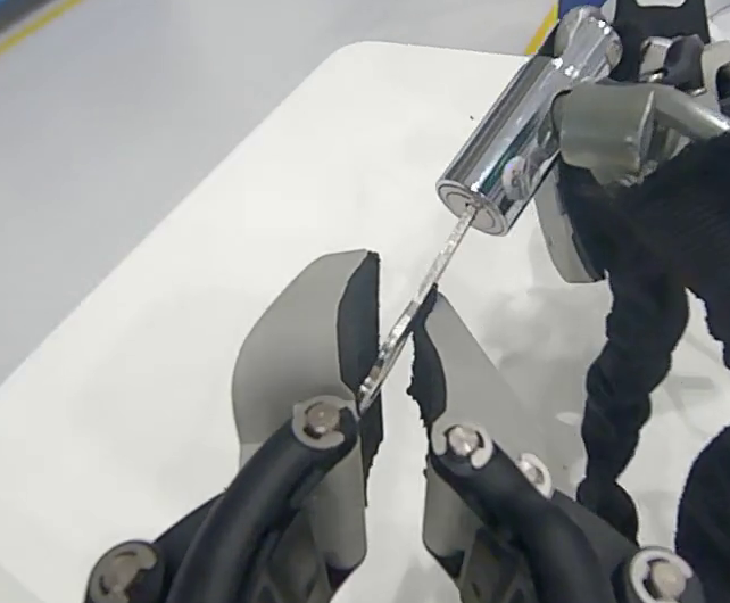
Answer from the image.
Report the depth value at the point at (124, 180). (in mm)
1714 mm
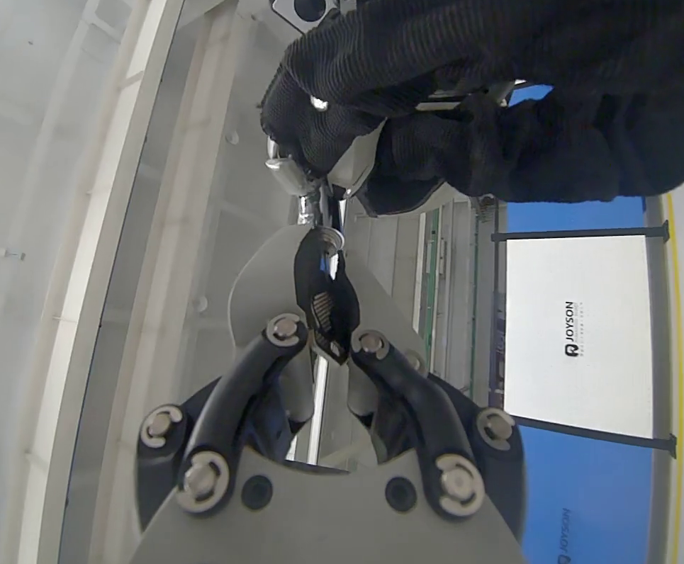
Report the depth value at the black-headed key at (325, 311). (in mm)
117 mm
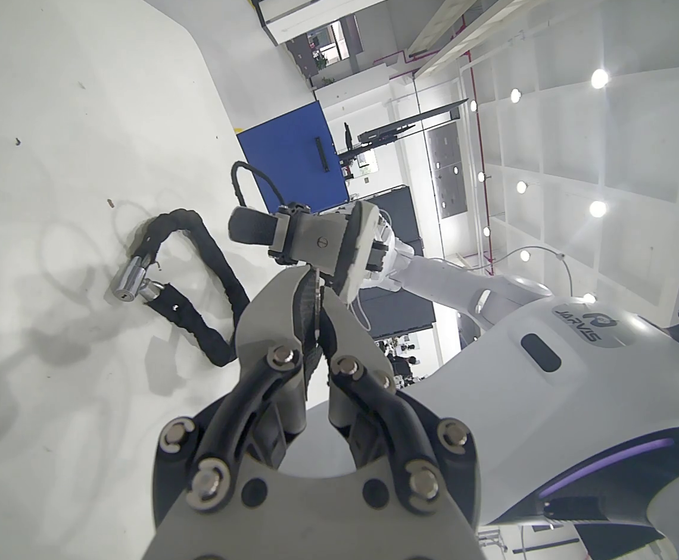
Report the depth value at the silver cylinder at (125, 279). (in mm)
257 mm
